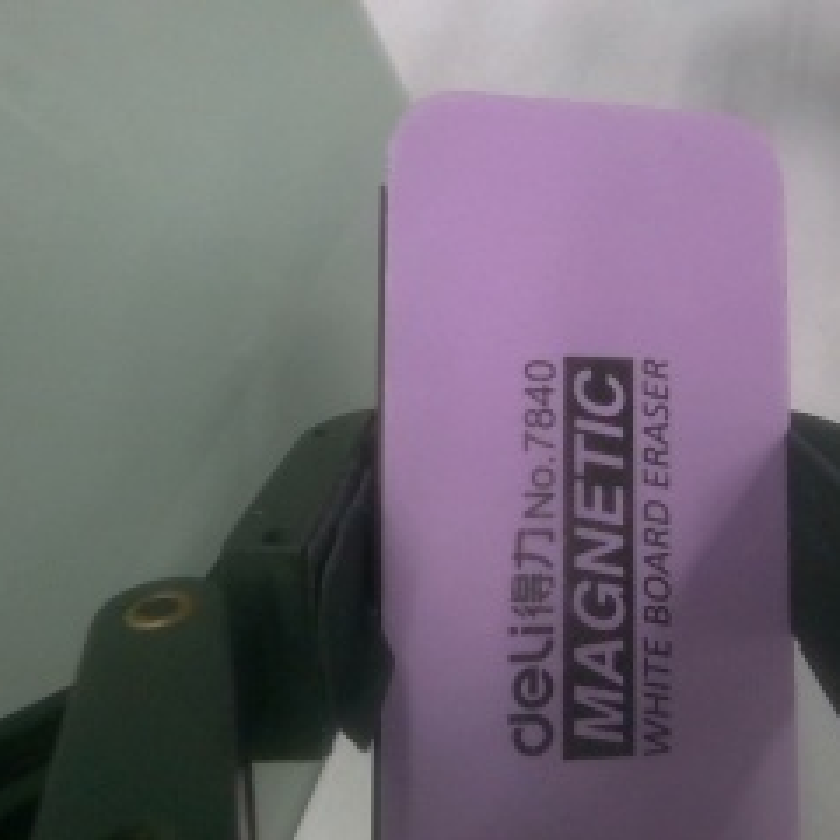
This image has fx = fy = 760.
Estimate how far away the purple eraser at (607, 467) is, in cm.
8.2
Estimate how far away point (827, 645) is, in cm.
7.7
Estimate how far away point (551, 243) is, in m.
0.083
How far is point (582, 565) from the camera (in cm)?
7.9
